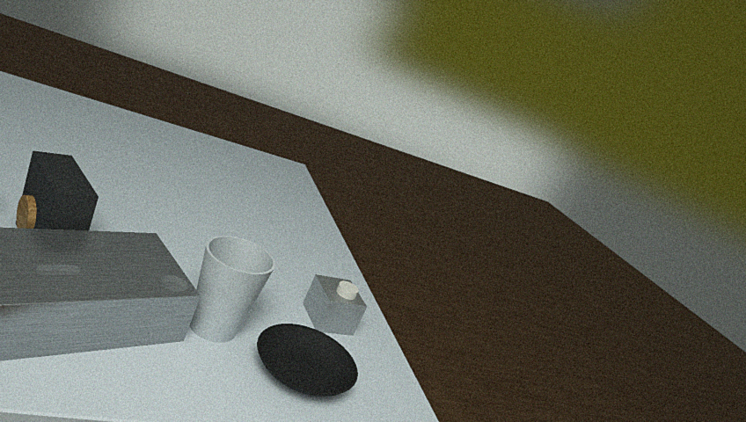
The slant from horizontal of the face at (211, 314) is 83 deg.
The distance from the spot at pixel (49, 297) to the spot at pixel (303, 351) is 30.4 centimetres.
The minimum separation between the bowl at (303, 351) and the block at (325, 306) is 3.4 centimetres.
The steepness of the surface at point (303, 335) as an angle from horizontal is 44 deg.
